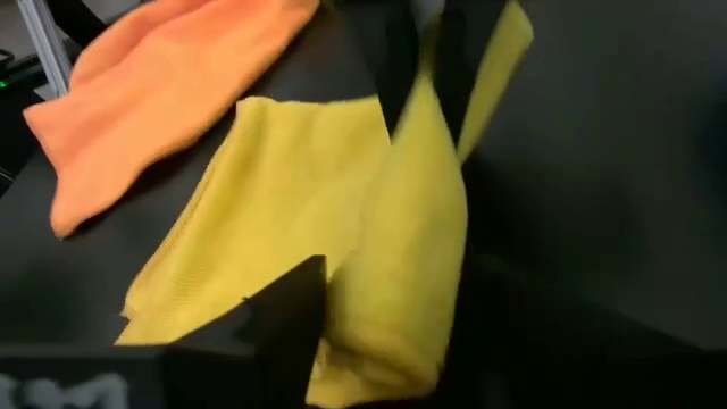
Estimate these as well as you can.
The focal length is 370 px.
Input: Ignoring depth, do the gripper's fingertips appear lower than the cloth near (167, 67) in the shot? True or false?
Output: true
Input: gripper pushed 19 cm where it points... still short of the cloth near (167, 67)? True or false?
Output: true
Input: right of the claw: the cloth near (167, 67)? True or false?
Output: false
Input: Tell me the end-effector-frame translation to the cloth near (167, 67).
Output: left 19.7 cm, then up 5.7 cm, then forward 27.1 cm
